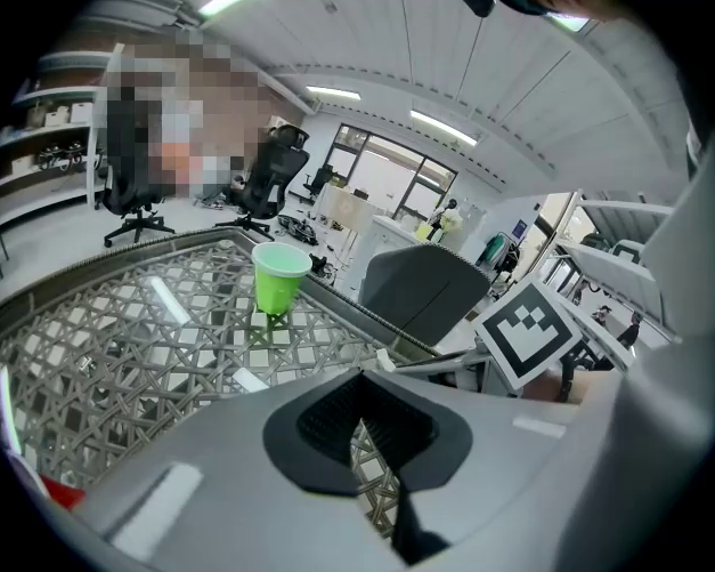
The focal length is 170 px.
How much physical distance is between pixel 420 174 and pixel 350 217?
10.355 ft

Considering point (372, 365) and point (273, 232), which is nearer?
point (372, 365)

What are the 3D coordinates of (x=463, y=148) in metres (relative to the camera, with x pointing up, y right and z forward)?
(3.218, 2.485, 3.013)

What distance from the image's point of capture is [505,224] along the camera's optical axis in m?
3.54

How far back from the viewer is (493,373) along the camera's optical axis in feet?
0.32

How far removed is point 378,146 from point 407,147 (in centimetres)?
82.4

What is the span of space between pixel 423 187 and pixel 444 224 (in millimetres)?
3736

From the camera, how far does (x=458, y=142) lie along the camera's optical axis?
283.7cm

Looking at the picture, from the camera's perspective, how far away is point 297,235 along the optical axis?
7.172 ft

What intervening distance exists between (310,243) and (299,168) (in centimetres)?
99.6

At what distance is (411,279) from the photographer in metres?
0.51

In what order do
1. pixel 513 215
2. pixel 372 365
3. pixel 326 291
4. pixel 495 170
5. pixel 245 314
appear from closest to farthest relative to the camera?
pixel 245 314
pixel 372 365
pixel 326 291
pixel 495 170
pixel 513 215

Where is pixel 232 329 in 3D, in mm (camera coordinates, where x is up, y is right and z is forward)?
(-56, -162, 192)

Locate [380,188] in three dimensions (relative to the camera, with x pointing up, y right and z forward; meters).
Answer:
(2.664, 0.623, 4.336)

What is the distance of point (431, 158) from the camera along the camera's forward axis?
11.734 feet

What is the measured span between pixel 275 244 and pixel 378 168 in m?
5.08

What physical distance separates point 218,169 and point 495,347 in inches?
118.83

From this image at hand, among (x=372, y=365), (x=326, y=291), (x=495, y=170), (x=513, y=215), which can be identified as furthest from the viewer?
(x=513, y=215)

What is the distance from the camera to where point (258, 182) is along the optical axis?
122.1 cm

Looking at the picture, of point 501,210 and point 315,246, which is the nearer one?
point 315,246

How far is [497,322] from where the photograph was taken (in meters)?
0.10

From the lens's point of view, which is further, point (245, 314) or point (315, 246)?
point (315, 246)

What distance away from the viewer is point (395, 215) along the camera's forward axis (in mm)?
4519
